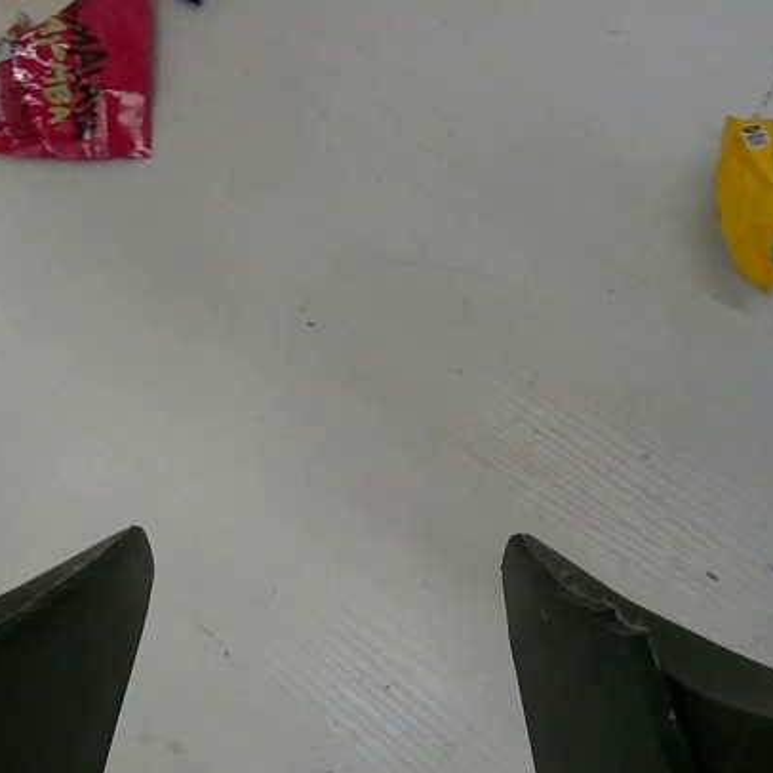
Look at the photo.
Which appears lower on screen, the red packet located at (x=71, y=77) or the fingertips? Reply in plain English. In the 2D image, the fingertips appear lower than the red packet located at (x=71, y=77).
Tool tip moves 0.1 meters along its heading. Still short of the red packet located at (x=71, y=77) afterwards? yes
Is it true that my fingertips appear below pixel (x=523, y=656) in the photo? No.
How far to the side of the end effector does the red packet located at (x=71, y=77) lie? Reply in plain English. It's 0.135 meters left.
